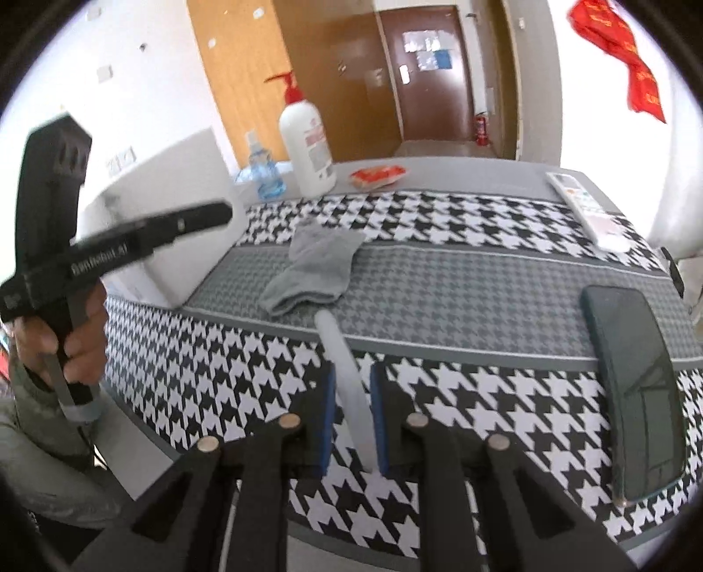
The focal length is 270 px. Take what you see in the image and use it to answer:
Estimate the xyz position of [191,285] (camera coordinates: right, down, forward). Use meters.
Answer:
(-0.185, -0.016, 0.272)

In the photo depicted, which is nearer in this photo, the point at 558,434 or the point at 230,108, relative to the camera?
the point at 558,434

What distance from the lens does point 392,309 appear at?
195 millimetres

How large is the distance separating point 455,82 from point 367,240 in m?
3.657

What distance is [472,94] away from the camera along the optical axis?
7.977 feet

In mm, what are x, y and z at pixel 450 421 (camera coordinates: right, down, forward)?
(54, 66, 129)

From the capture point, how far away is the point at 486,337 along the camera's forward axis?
0.160 meters

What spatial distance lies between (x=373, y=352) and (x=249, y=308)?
0.410 feet

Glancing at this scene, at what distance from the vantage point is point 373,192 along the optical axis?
347mm

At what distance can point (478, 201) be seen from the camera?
28.4 cm

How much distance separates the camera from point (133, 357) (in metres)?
0.222

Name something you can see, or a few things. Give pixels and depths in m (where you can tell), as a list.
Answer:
- dark phone (633, 387)
- houndstooth cloth (483, 291): 0.188 m
- grey sock (317, 269): 0.232 m
- pale soft strip (347, 374): 0.142 m

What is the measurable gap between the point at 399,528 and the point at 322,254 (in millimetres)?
214

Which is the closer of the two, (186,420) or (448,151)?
(186,420)

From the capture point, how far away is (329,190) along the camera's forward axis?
38.5cm

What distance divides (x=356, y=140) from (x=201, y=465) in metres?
2.200

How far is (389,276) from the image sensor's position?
22.1cm

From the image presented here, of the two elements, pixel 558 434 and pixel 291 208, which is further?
pixel 291 208
